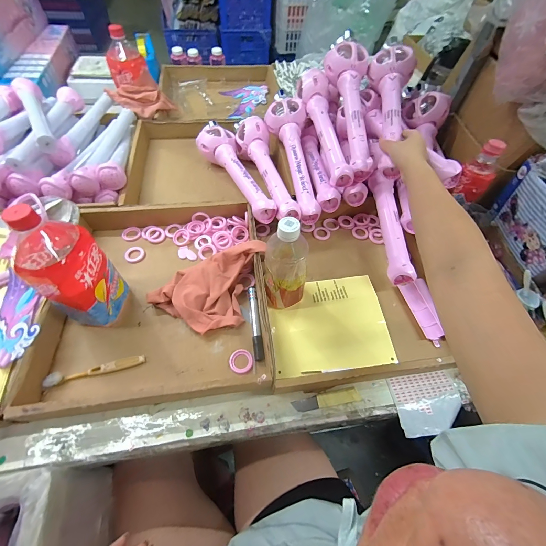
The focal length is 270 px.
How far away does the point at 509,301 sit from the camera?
265 mm

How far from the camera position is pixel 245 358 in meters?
0.435

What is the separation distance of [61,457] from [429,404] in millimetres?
530

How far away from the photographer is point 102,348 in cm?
43.6

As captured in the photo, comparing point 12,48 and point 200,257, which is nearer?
point 200,257

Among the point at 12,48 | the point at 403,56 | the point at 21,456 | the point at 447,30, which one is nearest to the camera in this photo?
the point at 21,456

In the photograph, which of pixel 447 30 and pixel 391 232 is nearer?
pixel 391 232

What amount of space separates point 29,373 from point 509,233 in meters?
0.877

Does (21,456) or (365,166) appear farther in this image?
(365,166)

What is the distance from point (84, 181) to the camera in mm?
536

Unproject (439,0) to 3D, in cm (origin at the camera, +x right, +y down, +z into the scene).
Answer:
(82.1, -134.5, 131.8)

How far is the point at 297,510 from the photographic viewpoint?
16.31 inches

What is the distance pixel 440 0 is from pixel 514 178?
4.728 ft

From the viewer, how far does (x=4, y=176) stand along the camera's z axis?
19.84 inches

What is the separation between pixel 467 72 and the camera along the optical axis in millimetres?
574

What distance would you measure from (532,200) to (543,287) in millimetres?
180

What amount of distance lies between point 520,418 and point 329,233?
44.6 cm

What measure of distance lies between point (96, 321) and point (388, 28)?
6.654 ft

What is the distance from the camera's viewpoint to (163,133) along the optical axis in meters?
0.755

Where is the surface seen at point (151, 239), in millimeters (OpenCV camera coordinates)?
(-255, -70, 562)

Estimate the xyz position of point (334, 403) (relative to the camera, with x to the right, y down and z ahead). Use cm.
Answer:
(9.5, 20.1, 41.2)

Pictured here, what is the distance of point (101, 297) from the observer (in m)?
0.406

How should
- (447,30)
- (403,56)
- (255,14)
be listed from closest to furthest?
1. (403,56)
2. (447,30)
3. (255,14)
